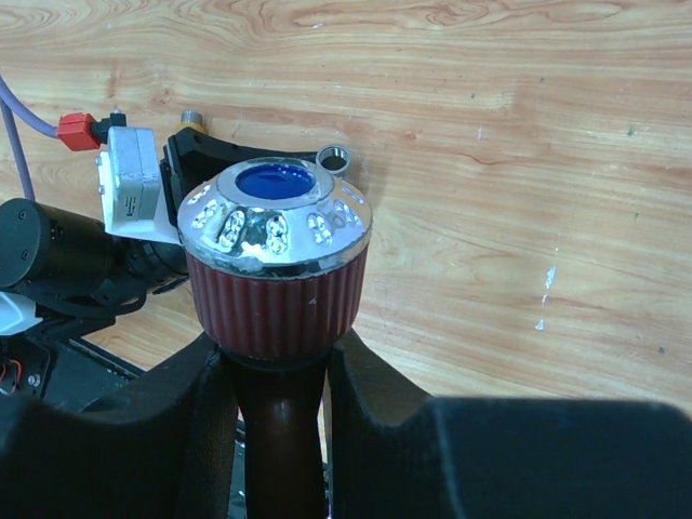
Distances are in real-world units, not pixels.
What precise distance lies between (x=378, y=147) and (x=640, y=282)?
0.657 feet

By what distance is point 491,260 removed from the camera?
0.333 metres

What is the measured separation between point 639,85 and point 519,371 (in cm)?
19.8

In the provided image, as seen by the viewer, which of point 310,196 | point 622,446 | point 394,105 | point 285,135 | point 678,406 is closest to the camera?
point 622,446

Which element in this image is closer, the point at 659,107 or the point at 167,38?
the point at 659,107

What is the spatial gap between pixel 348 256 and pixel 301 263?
0.033 feet

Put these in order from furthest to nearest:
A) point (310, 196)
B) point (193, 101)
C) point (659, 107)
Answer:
point (193, 101) > point (659, 107) > point (310, 196)

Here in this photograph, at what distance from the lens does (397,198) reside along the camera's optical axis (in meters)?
0.365

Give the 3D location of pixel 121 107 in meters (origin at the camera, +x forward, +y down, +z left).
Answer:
(0.503, -0.173, 0.255)

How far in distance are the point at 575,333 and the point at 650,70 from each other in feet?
0.568

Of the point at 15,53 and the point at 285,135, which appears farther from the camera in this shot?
the point at 15,53

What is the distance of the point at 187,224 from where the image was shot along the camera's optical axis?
3.39 inches

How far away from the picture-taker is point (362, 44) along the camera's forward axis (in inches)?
15.44

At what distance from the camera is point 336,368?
3.87 inches

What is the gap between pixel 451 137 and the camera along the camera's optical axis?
0.354 m

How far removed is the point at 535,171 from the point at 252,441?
0.285 m

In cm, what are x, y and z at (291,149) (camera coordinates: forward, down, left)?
(40.7, -9.7, 4.9)

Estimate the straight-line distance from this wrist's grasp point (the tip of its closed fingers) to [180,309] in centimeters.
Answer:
32.0

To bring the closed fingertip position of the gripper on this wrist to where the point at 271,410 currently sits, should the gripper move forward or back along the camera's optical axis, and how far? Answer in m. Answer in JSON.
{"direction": "back", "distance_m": 0.040}

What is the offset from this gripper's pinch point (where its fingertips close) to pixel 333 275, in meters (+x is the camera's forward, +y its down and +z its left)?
(-0.060, -0.016, -0.017)

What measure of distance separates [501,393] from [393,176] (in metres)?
0.174

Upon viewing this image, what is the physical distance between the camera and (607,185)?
31.1 centimetres

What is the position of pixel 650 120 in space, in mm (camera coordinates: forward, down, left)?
(306, -87, -189)

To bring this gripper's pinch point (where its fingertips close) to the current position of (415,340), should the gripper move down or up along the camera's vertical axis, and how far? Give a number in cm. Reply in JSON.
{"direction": "down", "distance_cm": 4.0}

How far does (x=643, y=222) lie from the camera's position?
0.987ft

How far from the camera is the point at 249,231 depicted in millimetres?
83

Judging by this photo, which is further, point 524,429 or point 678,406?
point 678,406
